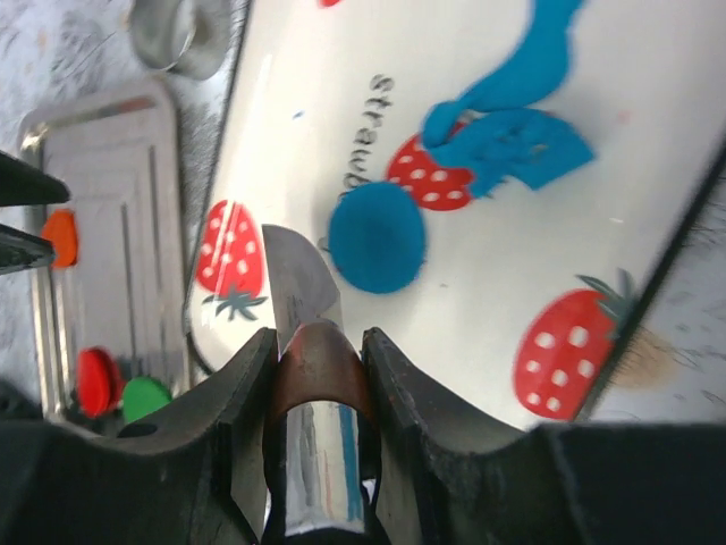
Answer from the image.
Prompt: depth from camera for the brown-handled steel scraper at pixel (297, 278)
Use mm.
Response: 232mm

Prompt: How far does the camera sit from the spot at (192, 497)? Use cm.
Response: 5.0cm

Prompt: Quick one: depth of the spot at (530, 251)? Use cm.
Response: 24.5cm

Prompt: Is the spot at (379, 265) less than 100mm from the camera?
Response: no

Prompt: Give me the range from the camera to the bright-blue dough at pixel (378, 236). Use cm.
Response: 28.4cm

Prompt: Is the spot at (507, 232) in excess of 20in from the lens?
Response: no

